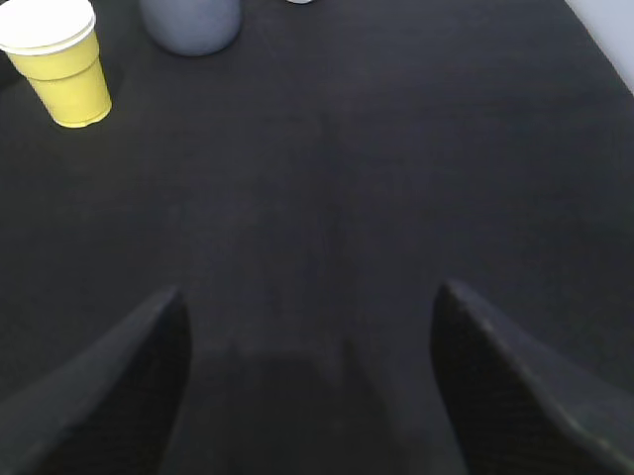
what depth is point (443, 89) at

Roughly 38.1 centimeters.

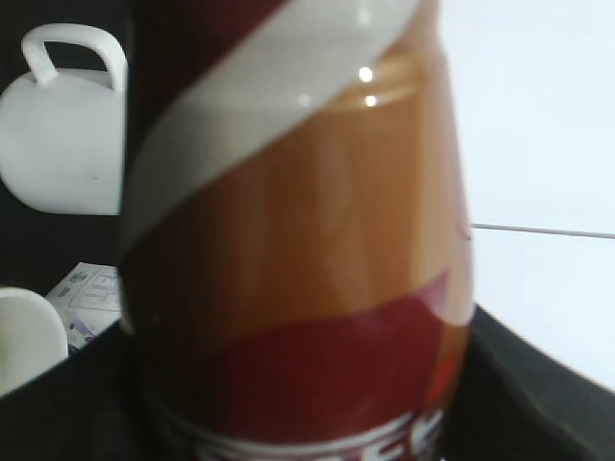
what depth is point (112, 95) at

Roughly 19.6 centimeters.

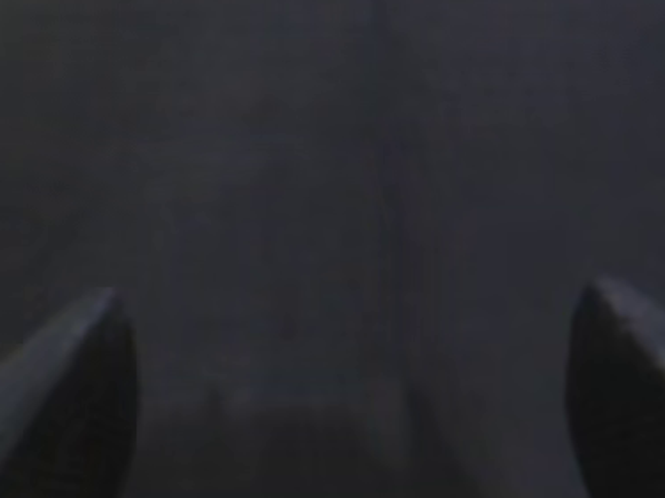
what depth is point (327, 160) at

Roughly 31.2 centimeters.

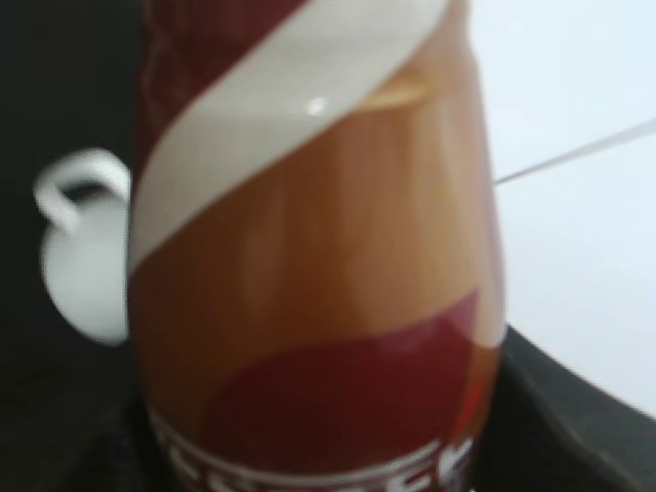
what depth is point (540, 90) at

Roughly 24.4 centimeters.

